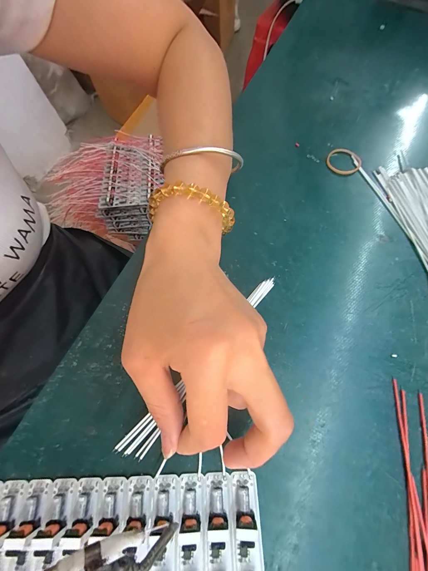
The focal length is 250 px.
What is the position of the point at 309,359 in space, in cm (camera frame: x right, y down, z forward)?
(6.5, 5.0, 16.6)

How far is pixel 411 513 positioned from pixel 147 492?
0.146 metres

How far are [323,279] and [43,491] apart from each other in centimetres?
22.6

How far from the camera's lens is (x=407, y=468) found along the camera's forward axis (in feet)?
0.465

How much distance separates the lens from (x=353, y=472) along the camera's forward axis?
0.143 metres

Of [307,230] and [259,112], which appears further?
[259,112]

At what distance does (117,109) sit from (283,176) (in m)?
0.206

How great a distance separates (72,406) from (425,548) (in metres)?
0.213

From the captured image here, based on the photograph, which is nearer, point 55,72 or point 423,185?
point 423,185

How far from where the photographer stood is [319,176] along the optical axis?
0.719 feet

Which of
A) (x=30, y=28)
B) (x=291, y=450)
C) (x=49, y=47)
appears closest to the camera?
(x=291, y=450)

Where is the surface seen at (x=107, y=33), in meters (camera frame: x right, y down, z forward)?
(-0.093, -0.220, 0.215)

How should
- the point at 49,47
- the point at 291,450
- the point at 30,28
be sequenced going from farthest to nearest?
the point at 49,47 > the point at 30,28 > the point at 291,450

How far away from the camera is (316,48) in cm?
26.8

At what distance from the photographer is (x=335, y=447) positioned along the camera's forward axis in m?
0.148

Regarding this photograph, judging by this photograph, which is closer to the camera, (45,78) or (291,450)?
(291,450)

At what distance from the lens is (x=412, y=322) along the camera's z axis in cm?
16.9

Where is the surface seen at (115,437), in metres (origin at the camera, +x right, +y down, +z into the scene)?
(-0.062, 0.095, 0.154)

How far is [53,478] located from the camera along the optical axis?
0.148 m

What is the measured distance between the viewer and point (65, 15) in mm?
214

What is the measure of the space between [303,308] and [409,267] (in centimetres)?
8.6

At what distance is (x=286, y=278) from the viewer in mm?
188

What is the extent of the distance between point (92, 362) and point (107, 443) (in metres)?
0.052
